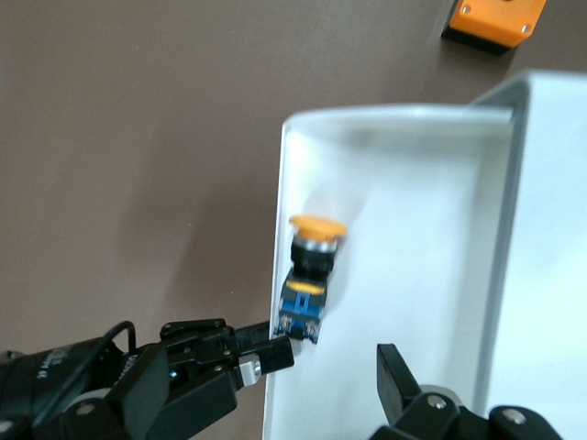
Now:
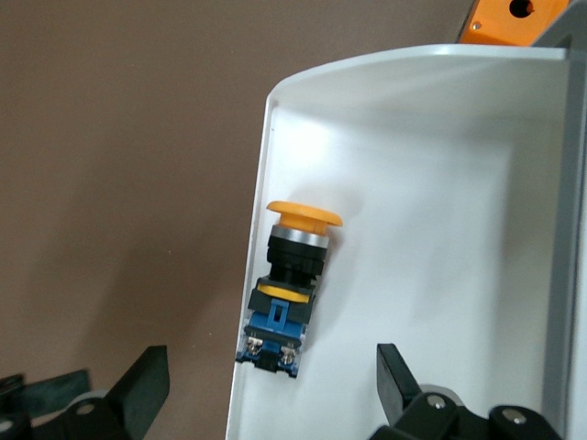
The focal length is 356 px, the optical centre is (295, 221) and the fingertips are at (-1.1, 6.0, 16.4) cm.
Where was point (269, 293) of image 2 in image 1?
[295, 288]
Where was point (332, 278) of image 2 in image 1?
[339, 266]
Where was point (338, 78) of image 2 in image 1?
[343, 119]
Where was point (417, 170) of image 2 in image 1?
[405, 180]
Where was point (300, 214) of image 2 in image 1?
[314, 230]
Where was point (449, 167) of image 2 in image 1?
[430, 178]
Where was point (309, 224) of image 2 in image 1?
[321, 235]
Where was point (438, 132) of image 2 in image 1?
[422, 150]
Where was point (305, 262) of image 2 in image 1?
[320, 264]
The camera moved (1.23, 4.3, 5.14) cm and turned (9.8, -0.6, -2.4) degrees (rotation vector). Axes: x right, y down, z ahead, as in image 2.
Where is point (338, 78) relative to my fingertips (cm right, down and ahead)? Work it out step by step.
In image 1: (343, 119)
Lens distortion: small
Without the rotation = (343, 119) rotated by (-9.8, 0.6, 2.4) degrees = (348, 184)
Parallax in y = 184 - 78 = 106 px
Pixels from centre = 184 - 221 = -37 px
Depth = (focal length * move down - pixels from centre * move ahead) / parallax = (356 * 4.3 - (-37) * 5.14) / 106 = (1530.8 - (-190.18)) / 106 = 1720.98 / 106 = 16.2 cm
Right of the camera = (x - centre x) * depth / focal length = (338 - 295) * 16.2 / 356 = 2.0 cm
Down from the camera = (y - centre y) * depth / focal length = (78 - 221) * 16.2 / 356 = -6.5 cm
From the fingertips = (right, down, depth) - fingertips = (2.0, -6.5, 16.2) - (-1.1, 6.0, 16.4) = (3.1, -12.5, -0.2) cm
Would closing now pinch that exact spot? no
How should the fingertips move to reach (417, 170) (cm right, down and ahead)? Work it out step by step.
In image 1: (405, 180)
Lens distortion: small
Without the rotation = (405, 180) rotated by (-9.8, 0.6, 2.4) degrees = (409, 246)
Parallax in y = 246 - 170 = 76 px
Pixels from centre = 246 - 221 = 25 px
Depth = (focal length * move down - pixels from centre * move ahead) / parallax = (356 * 4.3 - 25 * 5.14) / 76 = (1530.8 - 128.5) / 76 = 1402.3 / 76 = 18.5 cm
Right of the camera = (x - centre x) * depth / focal length = (417 - 295) * 18.5 / 356 = 6.3 cm
Down from the camera = (y - centre y) * depth / focal length = (170 - 221) * 18.5 / 356 = -2.7 cm
From the fingertips = (right, down, depth) - fingertips = (6.3, -2.7, 18.5) - (-1.1, 6.0, 16.4) = (7.4, -8.7, 2.1) cm
Would closing now pinch that exact spot? no
